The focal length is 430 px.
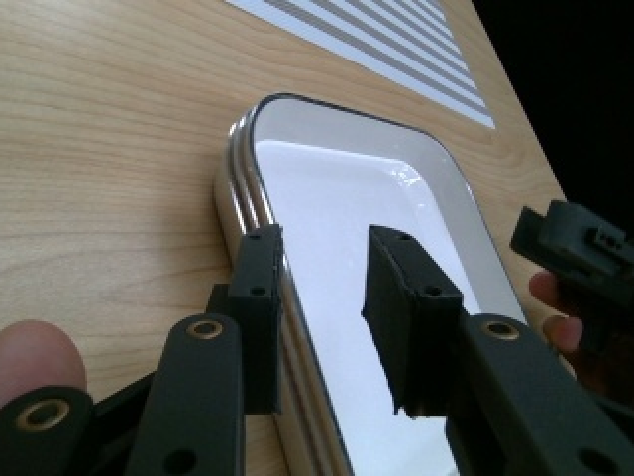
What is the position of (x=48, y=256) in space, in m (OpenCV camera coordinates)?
(-0.067, 0.005, 0.103)

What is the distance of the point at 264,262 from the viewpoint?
83 mm

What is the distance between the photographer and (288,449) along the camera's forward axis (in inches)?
4.10

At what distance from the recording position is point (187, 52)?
0.167 metres

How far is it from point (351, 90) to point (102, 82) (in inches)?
6.22

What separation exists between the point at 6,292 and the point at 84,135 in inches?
2.02

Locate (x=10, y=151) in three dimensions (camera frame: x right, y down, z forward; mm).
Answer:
(-79, -22, 106)

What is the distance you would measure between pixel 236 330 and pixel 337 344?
0.095 meters

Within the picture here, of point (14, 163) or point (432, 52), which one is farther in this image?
point (432, 52)

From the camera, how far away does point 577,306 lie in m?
0.269

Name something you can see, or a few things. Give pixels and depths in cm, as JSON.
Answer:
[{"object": "mat", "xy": [383, 34], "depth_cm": 33.1}]

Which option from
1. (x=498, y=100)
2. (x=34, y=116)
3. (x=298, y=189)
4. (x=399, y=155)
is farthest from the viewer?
(x=498, y=100)

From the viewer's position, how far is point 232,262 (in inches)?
5.55

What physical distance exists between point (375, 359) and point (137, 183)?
0.108m

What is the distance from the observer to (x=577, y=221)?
211mm

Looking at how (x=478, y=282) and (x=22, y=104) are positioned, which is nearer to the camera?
(x=22, y=104)

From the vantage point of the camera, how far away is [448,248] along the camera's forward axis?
0.234 metres

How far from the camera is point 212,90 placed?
17.0 cm
